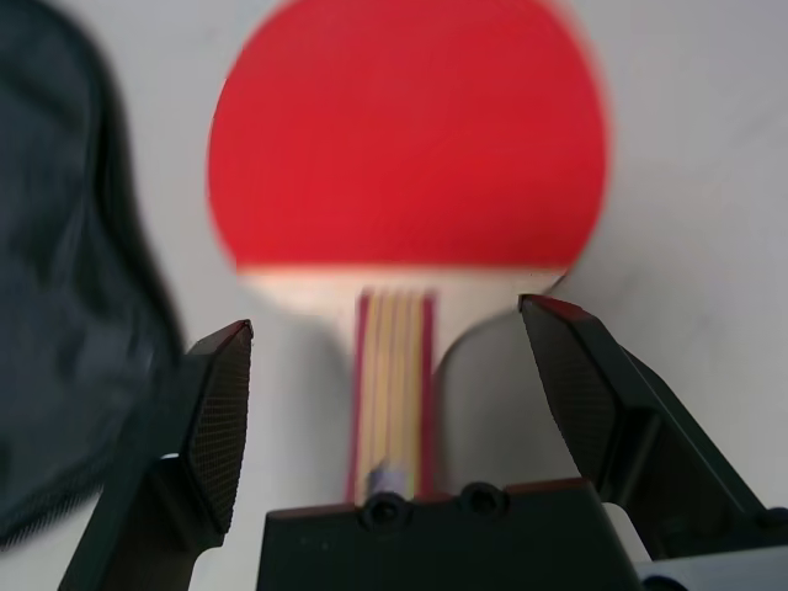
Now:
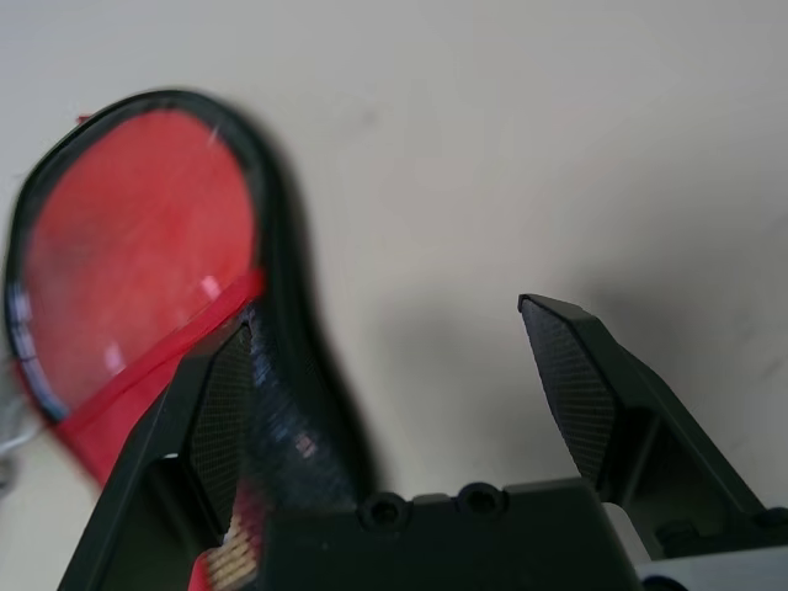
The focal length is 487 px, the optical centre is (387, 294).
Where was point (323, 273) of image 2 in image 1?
[140, 155]
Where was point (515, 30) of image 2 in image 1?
out of view
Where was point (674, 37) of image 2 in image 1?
out of view
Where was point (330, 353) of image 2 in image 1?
[138, 237]
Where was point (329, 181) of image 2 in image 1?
[159, 63]
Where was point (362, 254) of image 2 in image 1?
[187, 139]
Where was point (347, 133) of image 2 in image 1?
[186, 18]
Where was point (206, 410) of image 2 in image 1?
on the gripper
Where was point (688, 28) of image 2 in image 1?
out of view
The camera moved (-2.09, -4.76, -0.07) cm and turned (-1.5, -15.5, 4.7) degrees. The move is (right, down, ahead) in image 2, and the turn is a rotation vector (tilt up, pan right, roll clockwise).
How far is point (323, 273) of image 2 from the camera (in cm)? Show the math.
Match in image 1: (140, 155)
Lens distortion: small
With the camera's turn undone = (140, 155) rotated by (1.5, 15.5, -4.7) degrees = (278, 169)
Parallax in y = 169 − 273 = -104 px
Pixels from centre = 169 − 294 = -125 px
Depth = (focal length × move down − pixels from centre × move ahead) ÷ parallax = (487 × (-4.76) − (-125) × (-0.07)) ÷ (-104) = (-2318.12 − 8.75) ÷ (-104) = -2326.87 ÷ (-104) = 22.4 cm
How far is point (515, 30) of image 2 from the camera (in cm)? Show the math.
Match in image 1: out of view, so can't triangulate
Depth ≈ 21.1 cm
